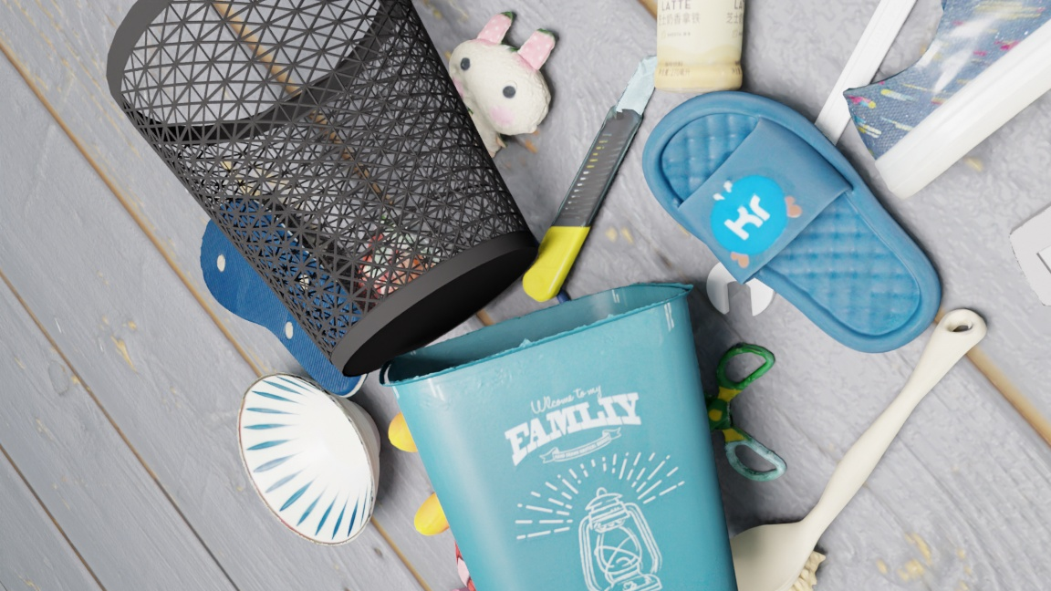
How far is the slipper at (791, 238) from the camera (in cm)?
52.1
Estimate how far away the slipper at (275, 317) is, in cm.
77.4
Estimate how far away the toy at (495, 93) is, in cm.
62.2
